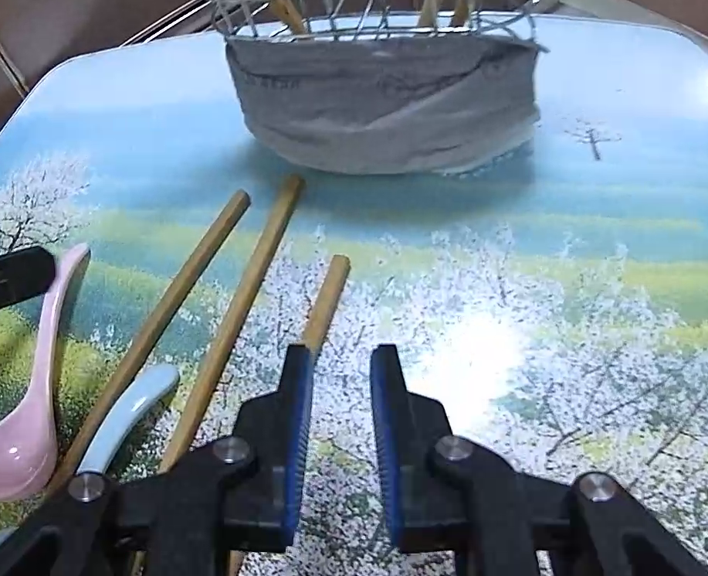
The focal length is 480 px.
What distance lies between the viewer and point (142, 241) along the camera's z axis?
235 mm

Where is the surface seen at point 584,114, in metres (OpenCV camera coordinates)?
(0.128, -0.092, 0.227)

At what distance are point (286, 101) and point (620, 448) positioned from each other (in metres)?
0.192

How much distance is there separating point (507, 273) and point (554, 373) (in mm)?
47

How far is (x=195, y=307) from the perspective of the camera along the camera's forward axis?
20.9cm

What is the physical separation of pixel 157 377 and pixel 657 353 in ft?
0.674

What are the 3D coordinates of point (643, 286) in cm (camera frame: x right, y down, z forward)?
(12.3, 0.3, 17.6)

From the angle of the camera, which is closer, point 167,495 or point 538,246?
point 167,495

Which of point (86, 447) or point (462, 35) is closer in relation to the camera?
point (462, 35)

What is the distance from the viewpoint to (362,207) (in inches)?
8.70

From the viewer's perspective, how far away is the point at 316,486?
16.3 centimetres

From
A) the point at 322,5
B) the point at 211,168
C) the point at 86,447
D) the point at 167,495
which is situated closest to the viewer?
the point at 167,495

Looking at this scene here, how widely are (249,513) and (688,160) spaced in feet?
0.835

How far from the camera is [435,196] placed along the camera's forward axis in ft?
0.710

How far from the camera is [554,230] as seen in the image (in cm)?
19.7

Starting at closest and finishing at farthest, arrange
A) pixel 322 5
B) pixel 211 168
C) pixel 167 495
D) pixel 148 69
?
pixel 167 495
pixel 211 168
pixel 148 69
pixel 322 5

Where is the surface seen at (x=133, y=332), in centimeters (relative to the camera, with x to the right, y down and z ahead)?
(-10.4, 2.3, 20.8)

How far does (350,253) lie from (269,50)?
0.094 m

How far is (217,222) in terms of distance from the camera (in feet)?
0.739

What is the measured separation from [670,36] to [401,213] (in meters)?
0.253

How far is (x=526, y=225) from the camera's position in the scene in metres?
0.201

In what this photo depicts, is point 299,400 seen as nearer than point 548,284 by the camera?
Yes

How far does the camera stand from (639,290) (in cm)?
17.5
